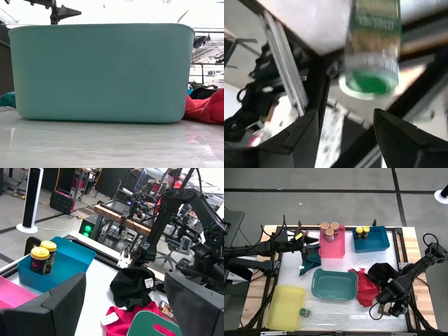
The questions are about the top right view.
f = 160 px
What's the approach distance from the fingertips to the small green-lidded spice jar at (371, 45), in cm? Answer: The small green-lidded spice jar at (371, 45) is 2.6 cm ahead.
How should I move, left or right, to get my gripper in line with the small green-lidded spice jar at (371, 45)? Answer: Looks like right.
